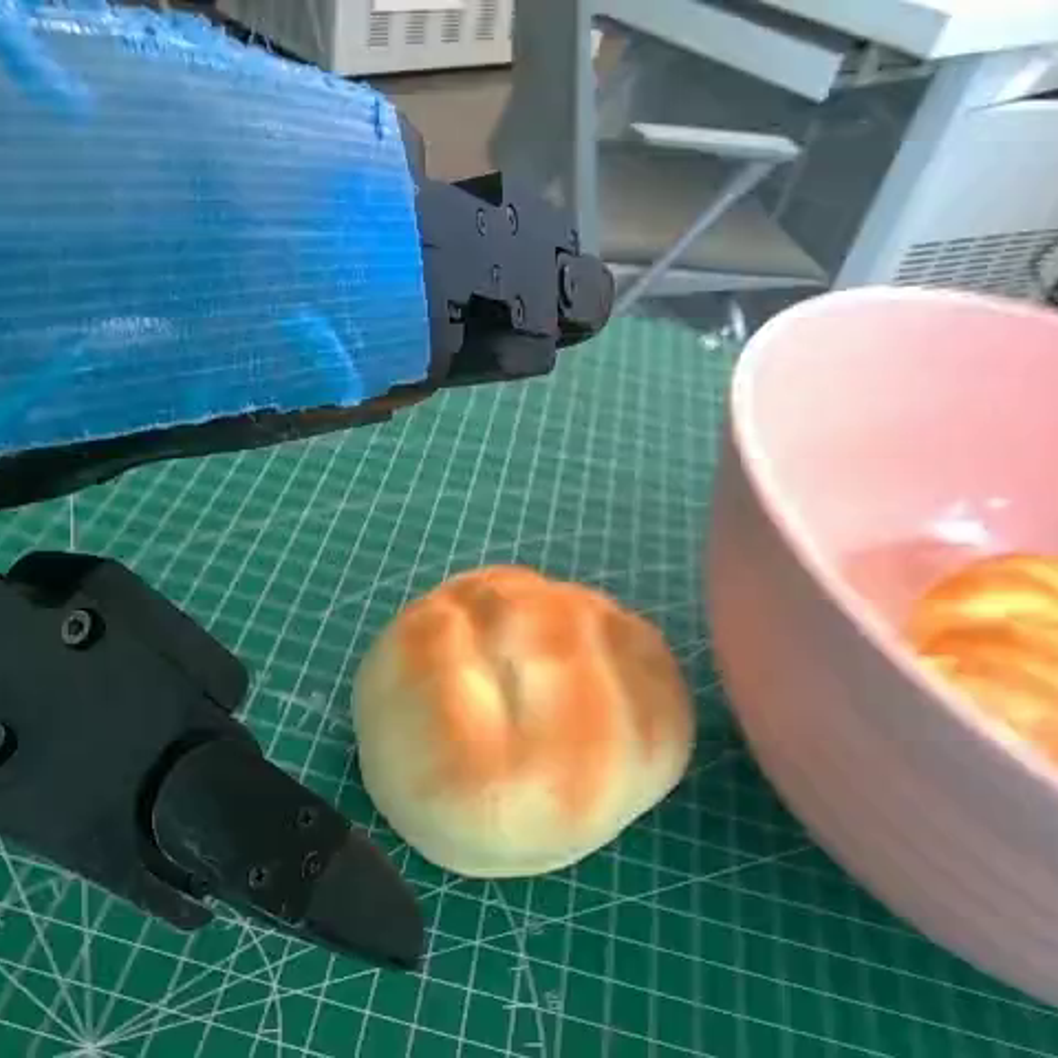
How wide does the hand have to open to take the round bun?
Approx. 78 mm
